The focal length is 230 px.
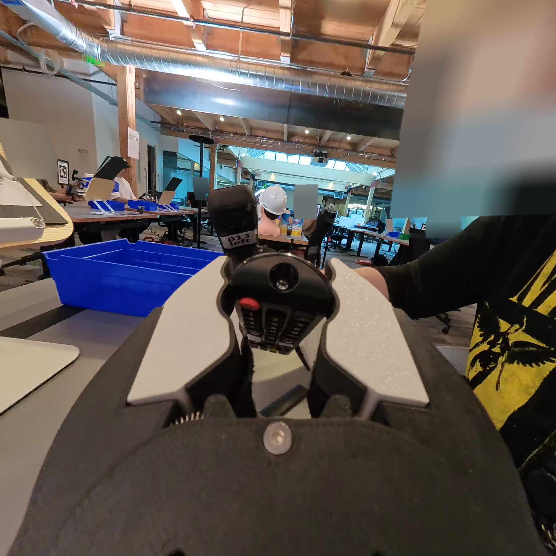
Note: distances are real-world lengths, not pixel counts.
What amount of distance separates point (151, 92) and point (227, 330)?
5329mm

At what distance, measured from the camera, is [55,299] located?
0.458 m

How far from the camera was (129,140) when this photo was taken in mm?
3791

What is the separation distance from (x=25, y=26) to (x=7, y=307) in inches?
222.65

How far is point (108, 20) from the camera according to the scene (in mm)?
3138

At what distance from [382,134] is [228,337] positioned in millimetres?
4892

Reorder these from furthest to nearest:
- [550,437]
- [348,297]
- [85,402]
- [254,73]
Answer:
[254,73]
[550,437]
[348,297]
[85,402]

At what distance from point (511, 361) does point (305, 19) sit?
14.817 feet

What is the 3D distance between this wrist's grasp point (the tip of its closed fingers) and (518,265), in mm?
342

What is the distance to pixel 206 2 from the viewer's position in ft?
10.081

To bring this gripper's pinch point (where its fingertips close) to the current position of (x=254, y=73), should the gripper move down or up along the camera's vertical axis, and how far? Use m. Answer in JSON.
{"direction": "up", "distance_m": 2.818}

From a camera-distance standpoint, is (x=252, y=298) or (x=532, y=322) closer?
(x=252, y=298)

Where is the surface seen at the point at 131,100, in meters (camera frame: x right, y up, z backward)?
(-2.304, 2.807, -3.679)

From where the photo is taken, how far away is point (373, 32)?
315.6 cm

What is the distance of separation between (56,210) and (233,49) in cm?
456.7

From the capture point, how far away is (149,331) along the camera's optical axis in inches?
3.11

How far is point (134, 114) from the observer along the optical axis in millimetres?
3810

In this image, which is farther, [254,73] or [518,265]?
[254,73]

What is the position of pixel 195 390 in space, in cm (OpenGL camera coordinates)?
(-2.2, -3.1, -6.3)

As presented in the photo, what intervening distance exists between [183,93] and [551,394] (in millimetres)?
5162

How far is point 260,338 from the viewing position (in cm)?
13.7

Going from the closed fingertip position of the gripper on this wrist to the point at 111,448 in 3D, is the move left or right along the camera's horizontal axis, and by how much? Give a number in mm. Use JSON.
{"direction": "left", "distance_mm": 37}

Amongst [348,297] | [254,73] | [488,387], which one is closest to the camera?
[348,297]

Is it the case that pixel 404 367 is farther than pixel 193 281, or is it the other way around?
pixel 193 281

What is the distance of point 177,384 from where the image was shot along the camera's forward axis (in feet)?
0.208

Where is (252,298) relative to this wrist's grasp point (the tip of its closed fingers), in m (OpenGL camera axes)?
(-0.011, -0.019, 0.046)

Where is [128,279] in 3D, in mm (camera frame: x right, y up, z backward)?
(-262, -3, -408)
